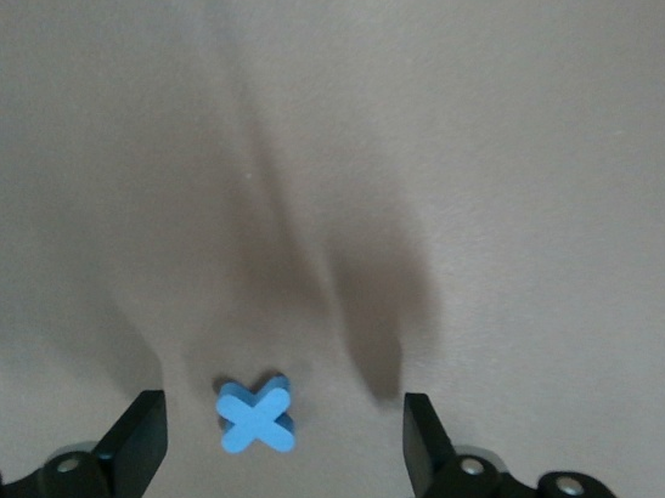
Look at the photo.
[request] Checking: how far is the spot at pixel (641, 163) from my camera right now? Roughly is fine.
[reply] 6 in
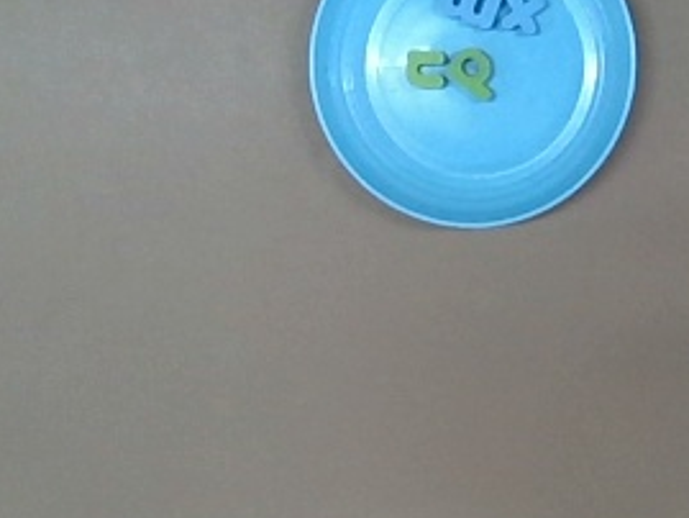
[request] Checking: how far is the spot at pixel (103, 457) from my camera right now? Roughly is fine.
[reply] 28 in
